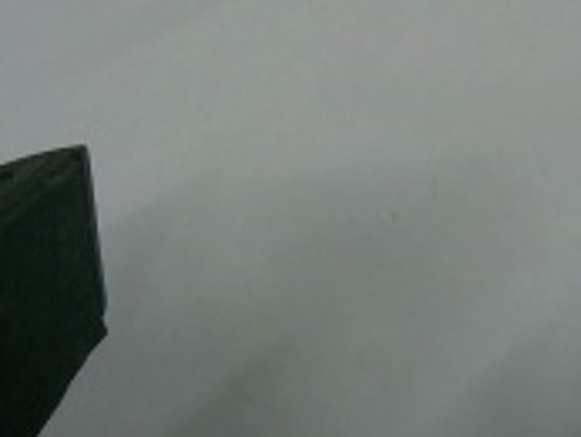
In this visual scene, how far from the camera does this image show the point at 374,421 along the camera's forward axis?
12.2cm

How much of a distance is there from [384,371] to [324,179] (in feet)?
0.130

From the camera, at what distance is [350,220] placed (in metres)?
0.140

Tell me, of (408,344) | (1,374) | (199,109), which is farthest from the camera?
(199,109)

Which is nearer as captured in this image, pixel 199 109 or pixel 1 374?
pixel 1 374

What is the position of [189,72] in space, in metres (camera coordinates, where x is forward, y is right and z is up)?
(0.158, -0.021, 0.032)

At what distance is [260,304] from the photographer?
13.3 centimetres

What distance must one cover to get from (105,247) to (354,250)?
4.5cm

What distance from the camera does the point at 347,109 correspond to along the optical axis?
0.153 metres

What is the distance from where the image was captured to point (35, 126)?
0.152 metres

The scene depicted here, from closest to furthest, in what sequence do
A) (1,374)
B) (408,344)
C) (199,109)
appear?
(1,374) < (408,344) < (199,109)

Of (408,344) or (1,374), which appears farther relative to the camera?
(408,344)

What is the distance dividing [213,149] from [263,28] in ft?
0.113

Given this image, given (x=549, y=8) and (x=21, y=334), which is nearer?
(x=21, y=334)

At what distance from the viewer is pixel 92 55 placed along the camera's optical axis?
161mm

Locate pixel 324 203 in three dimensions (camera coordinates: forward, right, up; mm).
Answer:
(142, 7, 3)

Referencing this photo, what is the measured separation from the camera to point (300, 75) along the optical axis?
158 millimetres

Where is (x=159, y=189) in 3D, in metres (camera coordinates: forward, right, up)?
(0.144, -0.024, 0.006)

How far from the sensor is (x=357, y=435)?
0.397 ft

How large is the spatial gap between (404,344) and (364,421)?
15 mm

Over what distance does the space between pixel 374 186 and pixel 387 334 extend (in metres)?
0.030

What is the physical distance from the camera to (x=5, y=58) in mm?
161

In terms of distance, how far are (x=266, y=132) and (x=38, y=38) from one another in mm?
56
